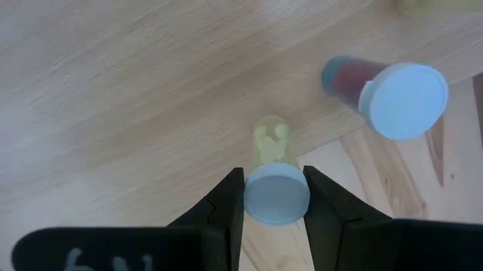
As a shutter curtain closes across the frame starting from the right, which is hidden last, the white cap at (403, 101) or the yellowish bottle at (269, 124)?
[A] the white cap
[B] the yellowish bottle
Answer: B
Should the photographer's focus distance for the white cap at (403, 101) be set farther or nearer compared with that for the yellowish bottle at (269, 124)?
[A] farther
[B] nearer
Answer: B
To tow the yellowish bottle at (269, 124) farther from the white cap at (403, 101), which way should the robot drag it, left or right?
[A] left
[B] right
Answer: A
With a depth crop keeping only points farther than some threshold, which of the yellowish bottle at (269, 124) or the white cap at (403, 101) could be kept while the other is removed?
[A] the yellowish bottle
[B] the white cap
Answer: A
